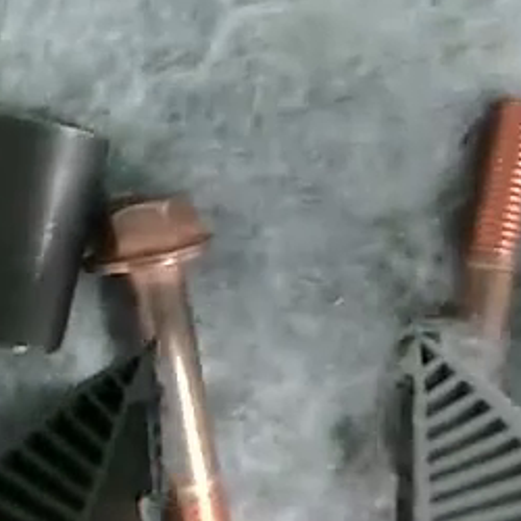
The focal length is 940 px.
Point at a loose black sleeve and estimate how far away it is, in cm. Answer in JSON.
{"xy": [26, 230], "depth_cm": 13.6}
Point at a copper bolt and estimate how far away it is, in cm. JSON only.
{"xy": [178, 430], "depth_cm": 14.5}
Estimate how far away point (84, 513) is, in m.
0.10
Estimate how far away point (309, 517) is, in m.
0.15
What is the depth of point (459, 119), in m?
0.16
